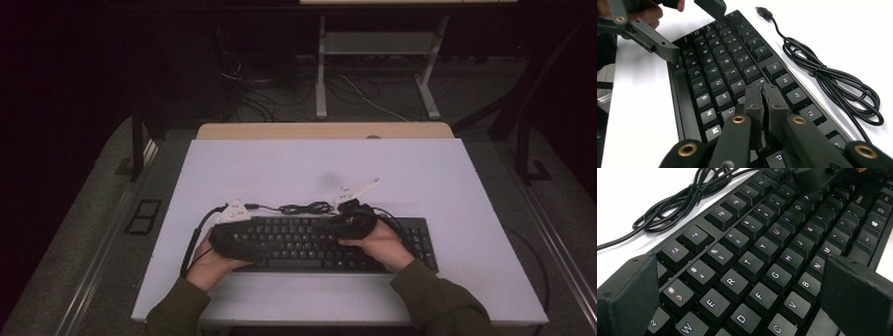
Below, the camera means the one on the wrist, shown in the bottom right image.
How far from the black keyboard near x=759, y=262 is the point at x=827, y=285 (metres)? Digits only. 0.066
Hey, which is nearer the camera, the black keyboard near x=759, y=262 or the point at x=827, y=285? point at x=827, y=285
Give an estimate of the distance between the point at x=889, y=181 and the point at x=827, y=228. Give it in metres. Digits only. 0.127
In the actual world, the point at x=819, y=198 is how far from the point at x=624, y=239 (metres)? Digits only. 0.169
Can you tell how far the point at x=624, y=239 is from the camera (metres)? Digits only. 0.151
